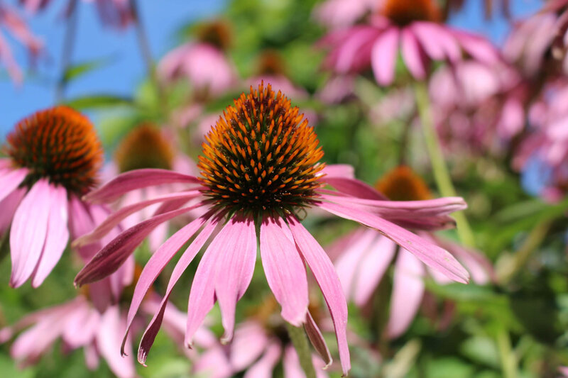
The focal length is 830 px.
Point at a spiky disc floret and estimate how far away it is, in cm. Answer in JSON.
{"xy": [260, 156], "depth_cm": 24.0}
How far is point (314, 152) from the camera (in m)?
0.244
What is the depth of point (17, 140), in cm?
28.1
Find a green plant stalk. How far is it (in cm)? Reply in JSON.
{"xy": [440, 162], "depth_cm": 37.2}
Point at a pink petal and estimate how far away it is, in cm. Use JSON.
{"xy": [325, 285], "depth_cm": 19.9}
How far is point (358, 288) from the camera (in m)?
0.286
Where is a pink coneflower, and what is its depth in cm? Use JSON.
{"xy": [265, 201], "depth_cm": 23.3}
